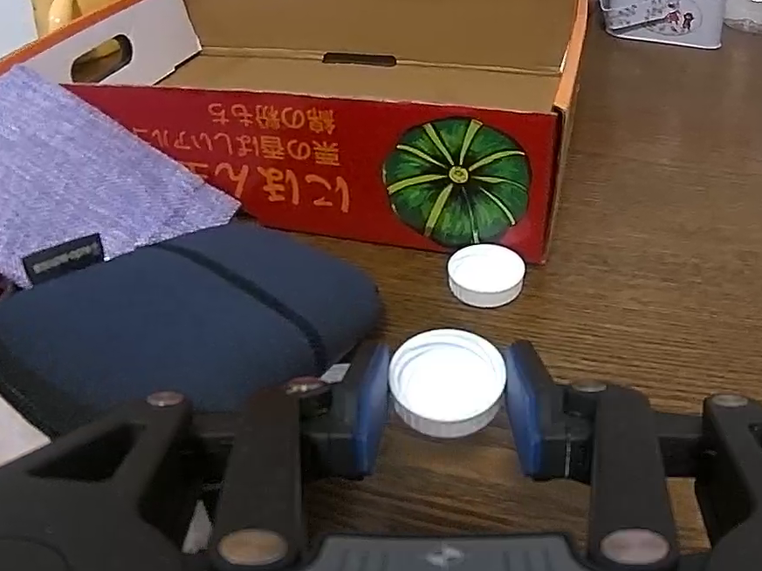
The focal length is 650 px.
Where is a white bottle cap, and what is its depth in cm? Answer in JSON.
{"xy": [486, 273], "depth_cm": 25.2}
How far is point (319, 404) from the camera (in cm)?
9.8
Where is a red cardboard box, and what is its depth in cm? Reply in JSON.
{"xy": [403, 112], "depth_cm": 24.3}
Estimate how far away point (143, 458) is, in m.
0.071
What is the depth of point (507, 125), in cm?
23.8
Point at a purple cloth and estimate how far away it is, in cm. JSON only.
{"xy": [35, 170], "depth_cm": 24.4}
